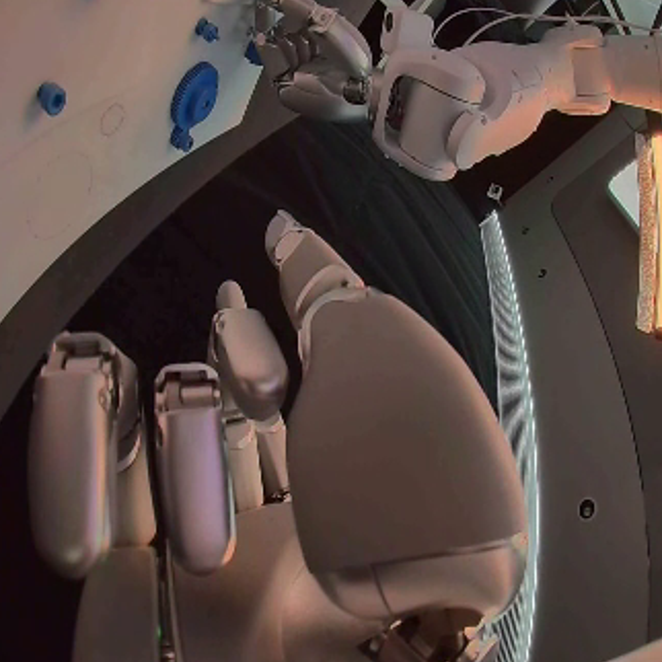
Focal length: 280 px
How far is the point at (188, 118) from me, looking through this camera, in mm?
221mm

Depth reading at the point at (130, 206), in mm?
252mm

Distance of the point at (112, 216) relative to the point at (130, 68), in mm?
144mm

I wonder if the point at (75, 167) is further away from the camera than the point at (87, 292). (yes/no)
no

Is the point at (130, 68) less than 300mm away from where the picture was taken? (yes/no)
yes

Distance from camera to the point at (212, 99): does it exceed 100mm? (yes/no)
yes

Is the point at (112, 216) nearer than 97mm to the camera or not? (yes/no)
no

